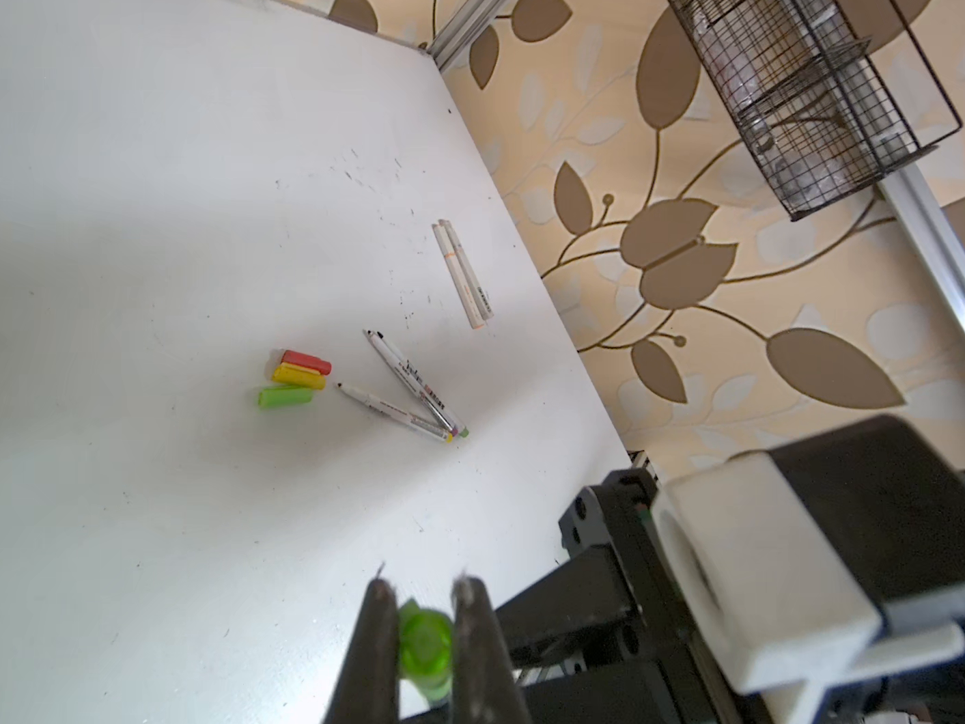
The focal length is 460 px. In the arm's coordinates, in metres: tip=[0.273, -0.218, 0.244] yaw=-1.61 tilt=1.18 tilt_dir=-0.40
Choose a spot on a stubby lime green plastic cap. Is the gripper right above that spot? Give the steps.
Stubby lime green plastic cap: pixel (425, 646)
Spot straight below the gripper: (419, 611)
Offset right in the image ≈ 0.002 m
Offset up in the image ≈ -0.006 m
Image right, in the arm's axes = (cos(yaw), sin(yaw)) = (cos(-1.61), sin(-1.61)) = (-0.039, -0.999)
Image up, in the arm's axes = (-sin(yaw), cos(yaw)) = (0.999, -0.039)
Move = offset right · image right + offset up · image up = 0.002 · (-0.039, -0.999) + (-0.006) · (0.999, -0.039) = (-0.006, -0.002) m
Target = tip + move = (0.273, -0.218) + (-0.006, -0.002) = (0.267, -0.220) m
Distance to move = √((-0.006)² + (-0.002)²) = 0.006 m
Lined up (within 0.02 m)? 0.006 < 0.02, so yes
